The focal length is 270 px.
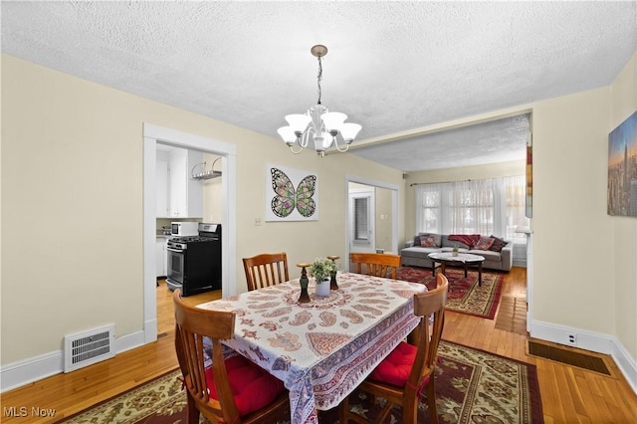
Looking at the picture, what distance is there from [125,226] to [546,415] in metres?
3.45

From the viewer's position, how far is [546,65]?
2004 millimetres

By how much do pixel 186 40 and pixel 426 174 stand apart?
268 inches

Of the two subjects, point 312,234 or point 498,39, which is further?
point 312,234

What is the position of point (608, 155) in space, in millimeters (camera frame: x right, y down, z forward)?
(2490, -483, 2314)

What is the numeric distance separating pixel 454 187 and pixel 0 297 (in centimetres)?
771

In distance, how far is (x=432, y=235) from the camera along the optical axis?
6.90m

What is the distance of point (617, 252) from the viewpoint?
7.43 feet

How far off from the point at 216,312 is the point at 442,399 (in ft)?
5.64

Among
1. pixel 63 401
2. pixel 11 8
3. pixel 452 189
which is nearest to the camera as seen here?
pixel 11 8

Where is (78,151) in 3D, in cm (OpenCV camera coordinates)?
(-196, -49, 220)

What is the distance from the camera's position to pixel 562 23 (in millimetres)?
1557

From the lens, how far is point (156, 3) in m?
1.42

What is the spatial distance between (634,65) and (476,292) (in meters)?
3.29

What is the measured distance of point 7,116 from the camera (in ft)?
6.23

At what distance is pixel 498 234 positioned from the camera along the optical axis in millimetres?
6340

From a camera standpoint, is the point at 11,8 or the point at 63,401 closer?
the point at 11,8

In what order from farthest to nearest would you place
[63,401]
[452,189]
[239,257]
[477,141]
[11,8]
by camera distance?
[452,189]
[477,141]
[239,257]
[63,401]
[11,8]

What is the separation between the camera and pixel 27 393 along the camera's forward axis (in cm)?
187

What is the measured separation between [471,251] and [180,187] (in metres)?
6.23

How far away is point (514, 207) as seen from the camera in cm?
620

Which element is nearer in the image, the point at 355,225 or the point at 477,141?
the point at 477,141

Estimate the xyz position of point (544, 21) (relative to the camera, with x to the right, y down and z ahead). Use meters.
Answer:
(1.29, -1.09, 1.54)
